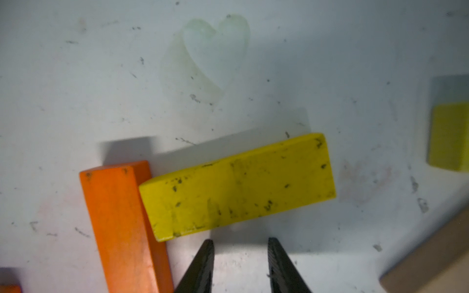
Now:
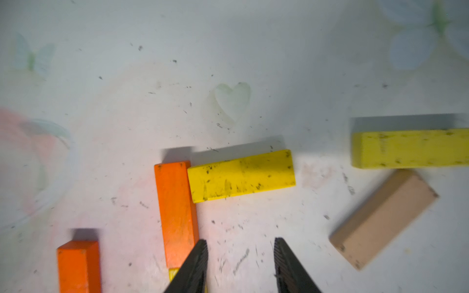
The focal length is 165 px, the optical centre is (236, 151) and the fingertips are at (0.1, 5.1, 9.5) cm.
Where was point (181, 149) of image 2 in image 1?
[133, 142]
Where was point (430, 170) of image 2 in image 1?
out of view
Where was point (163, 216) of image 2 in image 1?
[104, 257]
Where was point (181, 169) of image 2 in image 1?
[127, 179]
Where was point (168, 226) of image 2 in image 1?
[113, 273]
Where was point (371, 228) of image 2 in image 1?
out of view
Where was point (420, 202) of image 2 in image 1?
out of view
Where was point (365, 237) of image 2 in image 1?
out of view
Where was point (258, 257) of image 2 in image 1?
out of view
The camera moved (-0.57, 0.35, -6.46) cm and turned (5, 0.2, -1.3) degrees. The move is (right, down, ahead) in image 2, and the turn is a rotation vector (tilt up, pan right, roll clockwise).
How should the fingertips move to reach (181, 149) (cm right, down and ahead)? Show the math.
Same point in image 1: (133, 142)
Lens distortion: small
With the camera's turn undone = (133, 142) rotated by (-5, -0.2, 1.3) degrees = (132, 154)
Parallax in x = 132 − 181 = -49 px
Pixels from centre = 132 − 236 = -104 px
Depth = (focal length × move right − pixels from centre × move ahead) / parallax = (165 × (-0.57) − (-104) × (-6.46)) / (-49) = (-94.05 − 671.84) / (-49) = -765.89 / (-49) = 15.6 cm
Right of the camera = (x − centre x) × depth / focal length = (181 − 236) × 15.6 / 165 = -5.2 cm
Down from the camera = (y − centre y) × depth / focal length = (149 − 151) × 15.6 / 165 = -0.2 cm
From the fingertips = (right, down, depth) − fingertips = (-5.2, -0.2, 15.6) − (0.1, 5.1, 9.5) = (-5.3, -5.3, 6.1) cm
Between the fingers? no
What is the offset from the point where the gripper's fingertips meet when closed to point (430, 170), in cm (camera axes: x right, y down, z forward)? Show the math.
Same point in image 1: out of view, so can't triangulate
Depth ≈ 14.8 cm
Right of the camera = (x − centre x) × depth / focal length = (430 − 236) × 14.8 / 165 = 17.4 cm
Down from the camera = (y − centre y) × depth / focal length = (170 − 151) × 14.8 / 165 = 1.7 cm
From the fingertips = (right, down, depth) − fingertips = (17.4, 1.7, 14.8) − (0.1, 5.1, 9.5) = (17.3, -3.4, 5.3) cm
Between the fingers? no
